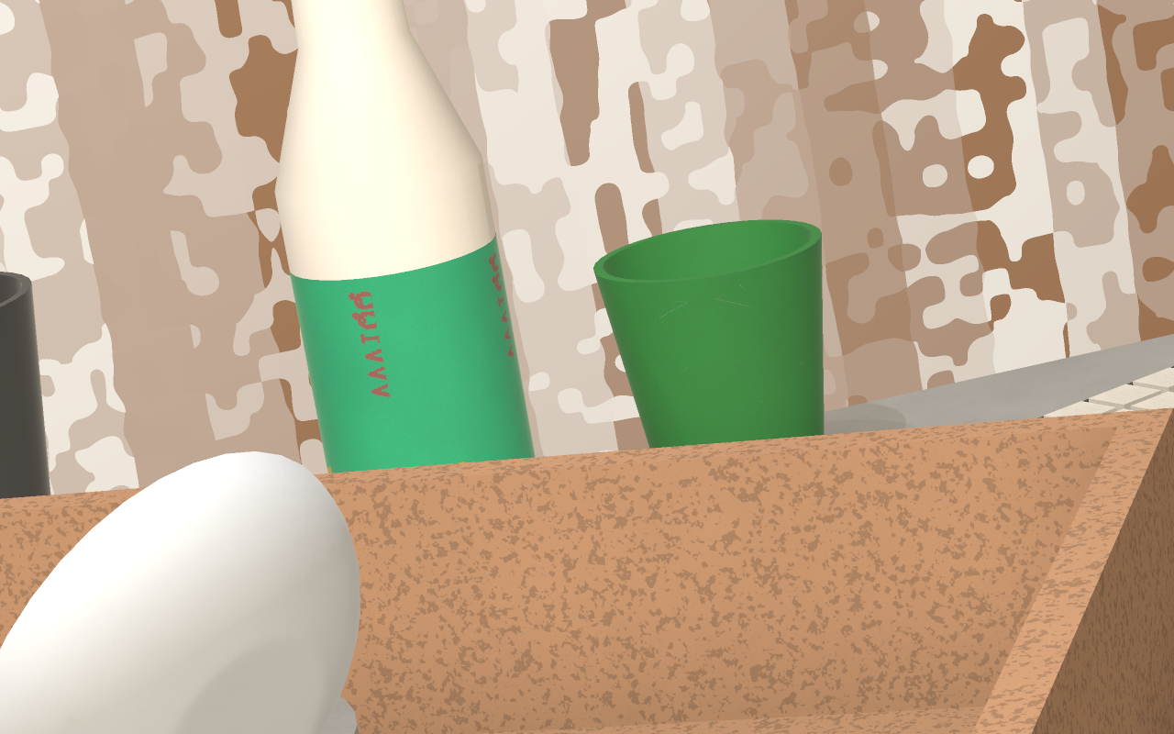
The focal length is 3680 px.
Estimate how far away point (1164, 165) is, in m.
1.553
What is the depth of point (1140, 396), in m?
1.138
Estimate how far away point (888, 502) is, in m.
0.932
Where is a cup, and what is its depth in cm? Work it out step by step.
Location: (721, 330)
Edges: (615, 340), (822, 324)
Size in the image = √((822 - 615)² + (340 - 324)²) = 208 px
Actual size ≈ 6.4 cm
Distance = focal length · actual size / size in the image = 3680 · 6.4 / 208 = 113.2 cm
